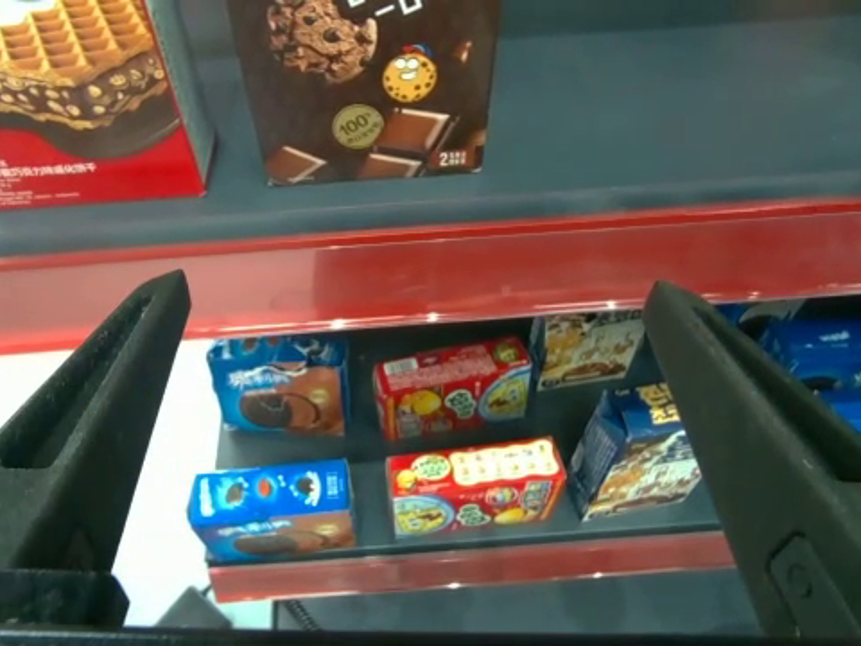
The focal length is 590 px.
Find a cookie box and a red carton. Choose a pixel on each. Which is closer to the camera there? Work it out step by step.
Cookie box: pixel (483, 485), depth ≈ 45.5 cm
Red carton: pixel (49, 92), depth ≈ 18.5 cm
Depths: 18.5 < 45.5
Closer to the camera: red carton
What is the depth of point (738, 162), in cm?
23.1
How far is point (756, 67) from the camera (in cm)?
28.1
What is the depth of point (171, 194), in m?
0.22
